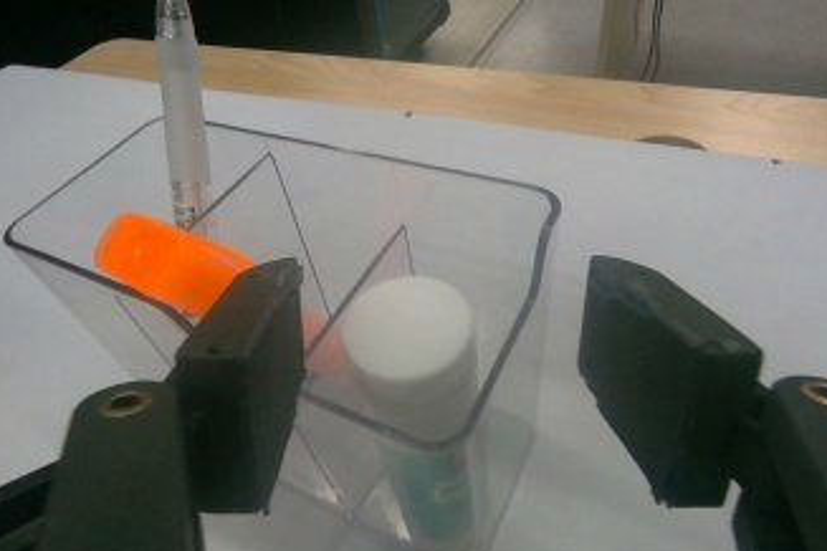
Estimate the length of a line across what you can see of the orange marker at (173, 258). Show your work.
Physical size: about 1.6 cm
Opposite edges: (154, 300), (186, 231)
Size in the image = sqrt((186 - 154)^2 + (300 - 231)^2) = 76 px
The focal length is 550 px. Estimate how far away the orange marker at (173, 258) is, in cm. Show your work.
Distance from the camera = focal length * physical size / size in the image = 550 * 1.6 / 76 = 11.6 cm
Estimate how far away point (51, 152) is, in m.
0.377
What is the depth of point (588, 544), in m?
0.167
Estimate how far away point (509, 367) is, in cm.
11.6
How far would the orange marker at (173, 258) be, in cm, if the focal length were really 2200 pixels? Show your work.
Distance from the camera = focal length * physical size / size in the image = 2200 * 1.6 / 76 = 46.3 cm
